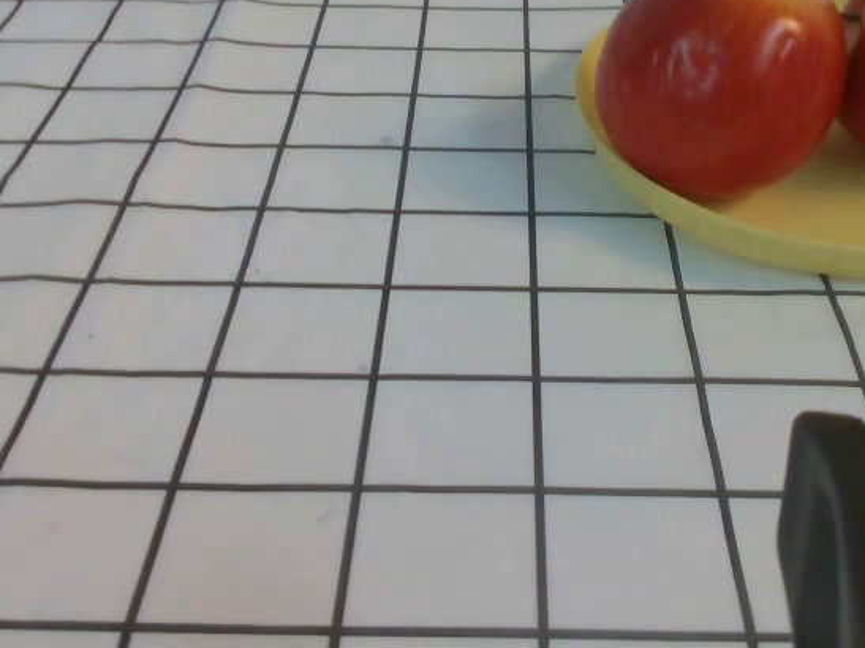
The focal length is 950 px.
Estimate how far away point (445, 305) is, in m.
0.31
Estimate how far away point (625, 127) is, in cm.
32.1
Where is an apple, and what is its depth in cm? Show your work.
Pixel: (720, 70)
Edges: (616, 18), (826, 130)
Size in pixels = sqrt((826 - 616)**2 + (130 - 18)**2) = 238 px
True size ~ 7.8 cm
Depth = focal length * true size / size in pixels = 950 * 7.8 / 238 = 31.1 cm
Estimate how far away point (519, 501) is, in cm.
25.3
